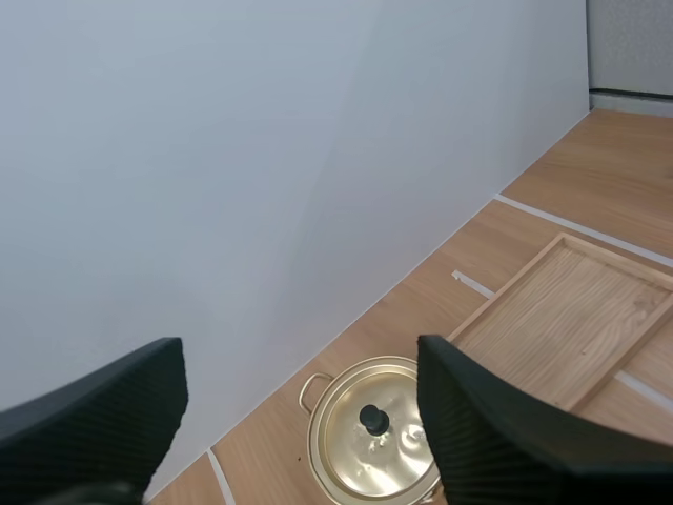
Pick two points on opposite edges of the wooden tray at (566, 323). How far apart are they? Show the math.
True size: about 16.4 cm
Edge pixels: (521, 270), (621, 366)
Size in the image = sqrt((621 - 521)^2 + (366 - 270)^2) = 139 px
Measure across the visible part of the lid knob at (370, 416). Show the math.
True size: about 3.5 cm
Edge pixels: (362, 408), (385, 431)
Size in the image = sqrt((385 - 362)^2 + (431 - 408)^2) = 33 px
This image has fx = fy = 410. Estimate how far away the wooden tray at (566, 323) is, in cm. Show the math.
Distance from the camera = focal length * true size / size in the image = 410 * 16.4 / 139 = 48.4 cm
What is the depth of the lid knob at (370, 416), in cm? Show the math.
Distance from the camera = focal length * true size / size in the image = 410 * 3.5 / 33 = 43.5 cm
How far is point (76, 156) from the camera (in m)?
0.357
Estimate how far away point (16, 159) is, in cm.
33.4
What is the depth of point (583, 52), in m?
0.676
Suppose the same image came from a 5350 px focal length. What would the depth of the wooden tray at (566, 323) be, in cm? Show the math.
Distance from the camera = focal length * true size / size in the image = 5350 * 16.4 / 139 = 631.2 cm
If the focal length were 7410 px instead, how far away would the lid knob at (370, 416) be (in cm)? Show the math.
Distance from the camera = focal length * true size / size in the image = 7410 * 3.5 / 33 = 785.9 cm
